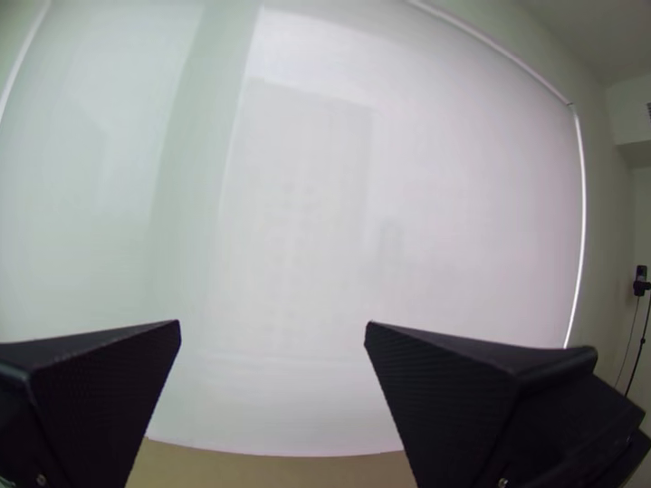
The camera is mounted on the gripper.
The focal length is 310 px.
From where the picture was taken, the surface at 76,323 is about 47cm away.
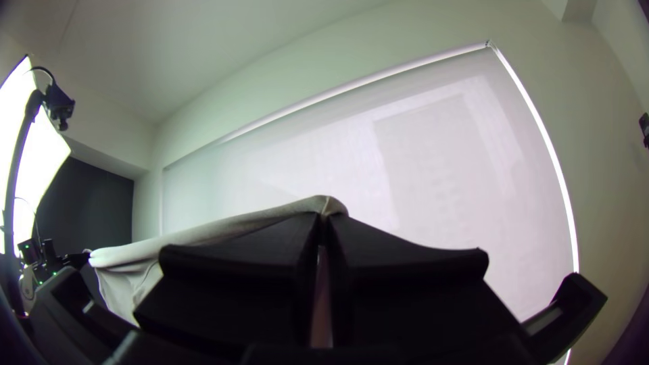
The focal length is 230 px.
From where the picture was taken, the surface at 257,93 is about 101cm away.
